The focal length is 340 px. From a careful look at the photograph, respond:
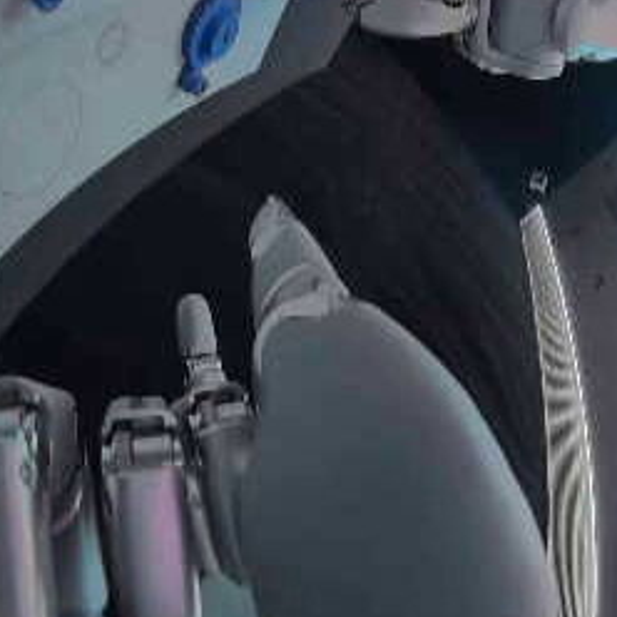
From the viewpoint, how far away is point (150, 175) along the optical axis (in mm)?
331

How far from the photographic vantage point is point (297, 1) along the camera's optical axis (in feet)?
1.209

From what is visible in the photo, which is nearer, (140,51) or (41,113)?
(41,113)

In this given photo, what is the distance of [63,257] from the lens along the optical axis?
24.8 centimetres

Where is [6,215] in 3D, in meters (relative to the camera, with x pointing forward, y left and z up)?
(0.149, 0.177, 0.052)

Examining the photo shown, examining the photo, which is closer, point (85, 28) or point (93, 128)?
point (85, 28)

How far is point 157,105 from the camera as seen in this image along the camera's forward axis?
0.249 metres

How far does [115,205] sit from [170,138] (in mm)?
82

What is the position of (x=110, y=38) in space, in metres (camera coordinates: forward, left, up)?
(0.155, 0.112, 0.131)

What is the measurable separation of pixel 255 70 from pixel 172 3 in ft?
0.809

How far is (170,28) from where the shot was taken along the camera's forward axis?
19.9 centimetres

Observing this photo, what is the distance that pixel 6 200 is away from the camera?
143 mm

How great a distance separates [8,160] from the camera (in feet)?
0.429

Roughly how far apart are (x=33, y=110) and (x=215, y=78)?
21.4 cm

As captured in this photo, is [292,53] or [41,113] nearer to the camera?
[41,113]

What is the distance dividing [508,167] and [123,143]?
3.116 m

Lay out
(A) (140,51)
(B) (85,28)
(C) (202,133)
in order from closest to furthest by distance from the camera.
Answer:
(B) (85,28) < (A) (140,51) < (C) (202,133)

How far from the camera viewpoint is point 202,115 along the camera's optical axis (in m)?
0.364

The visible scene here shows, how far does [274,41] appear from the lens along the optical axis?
0.396 metres

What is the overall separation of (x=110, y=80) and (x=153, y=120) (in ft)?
0.264

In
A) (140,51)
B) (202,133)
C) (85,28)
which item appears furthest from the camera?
(202,133)

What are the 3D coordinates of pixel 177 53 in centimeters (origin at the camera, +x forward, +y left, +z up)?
(22.6, 9.8, 16.3)

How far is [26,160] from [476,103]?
10.276 feet
